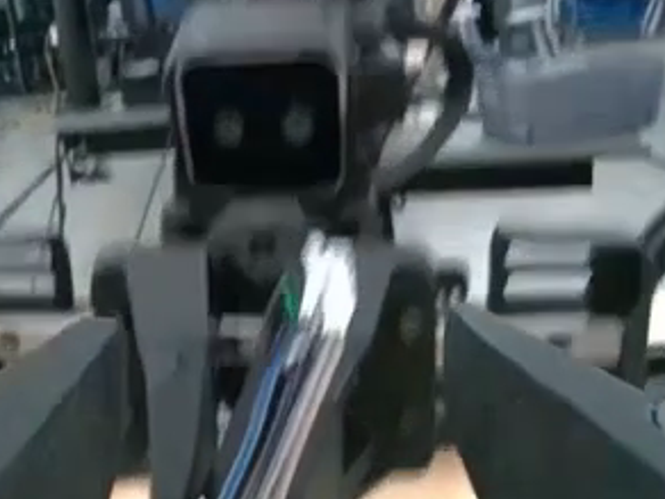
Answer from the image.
Q: camera to point [602, 324] distance pls
A: 7.6 inches
Q: camera to point [30, 80] distance pls
A: 209.3 inches
Q: camera to point [625, 3] distance pls
A: 215.4 inches
Q: camera to point [187, 288] distance pls
A: 6.6 inches
Q: camera to point [240, 228] distance pls
A: 7.8 inches
